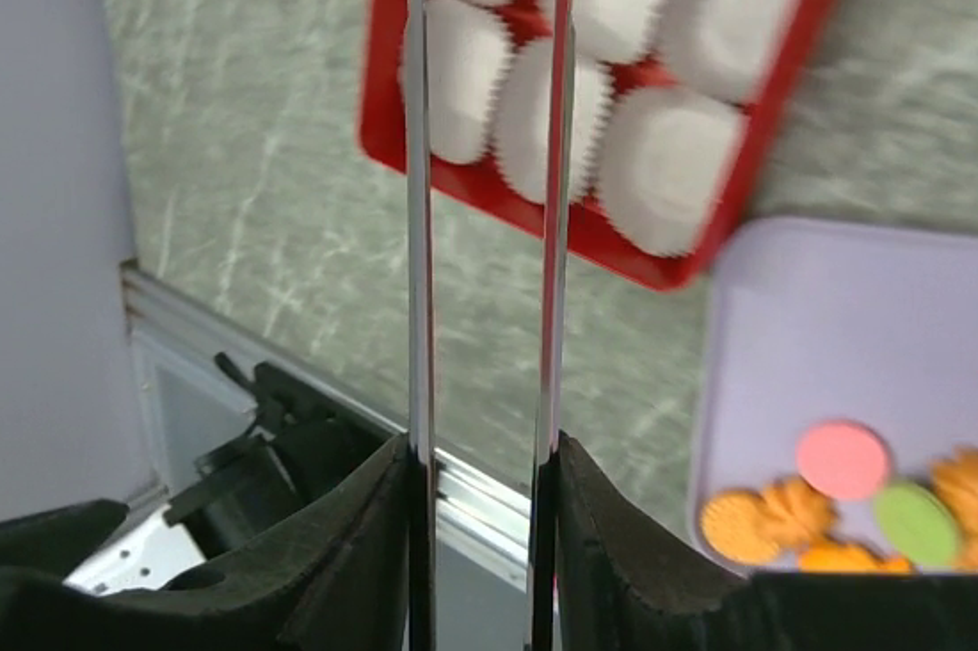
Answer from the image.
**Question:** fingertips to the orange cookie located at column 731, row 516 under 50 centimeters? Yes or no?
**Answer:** yes

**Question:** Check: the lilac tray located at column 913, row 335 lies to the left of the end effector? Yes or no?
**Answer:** no

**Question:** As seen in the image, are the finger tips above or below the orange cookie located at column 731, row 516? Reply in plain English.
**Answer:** The finger tips appear above the orange cookie located at column 731, row 516 in the image.

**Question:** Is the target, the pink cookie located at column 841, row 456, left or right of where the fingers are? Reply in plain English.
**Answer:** I'd say right.

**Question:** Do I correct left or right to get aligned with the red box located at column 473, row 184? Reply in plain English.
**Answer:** Pretty sure it's left.

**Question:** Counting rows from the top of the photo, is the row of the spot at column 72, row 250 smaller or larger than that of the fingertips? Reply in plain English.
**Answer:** The row number is smaller for the spot at column 72, row 250.

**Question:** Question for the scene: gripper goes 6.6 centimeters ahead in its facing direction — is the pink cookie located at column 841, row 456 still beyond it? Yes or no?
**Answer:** yes

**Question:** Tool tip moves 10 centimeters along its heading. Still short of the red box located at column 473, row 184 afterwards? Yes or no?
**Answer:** yes

